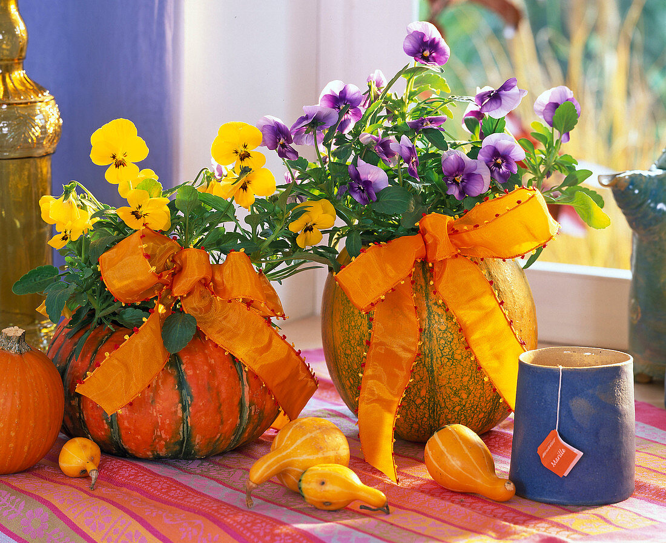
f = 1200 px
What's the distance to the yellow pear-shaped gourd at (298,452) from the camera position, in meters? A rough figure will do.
0.93 meters.

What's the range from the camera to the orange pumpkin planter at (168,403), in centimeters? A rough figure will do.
The camera is 98 centimeters from the orange pumpkin planter at (168,403).

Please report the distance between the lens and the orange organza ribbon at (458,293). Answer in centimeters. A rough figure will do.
Looks like 99 centimeters.

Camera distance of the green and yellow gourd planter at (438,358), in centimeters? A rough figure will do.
Its depth is about 100 centimeters.

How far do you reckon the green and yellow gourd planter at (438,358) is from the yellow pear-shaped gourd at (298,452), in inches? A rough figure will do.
Around 6 inches.

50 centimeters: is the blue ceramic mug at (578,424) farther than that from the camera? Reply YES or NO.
YES

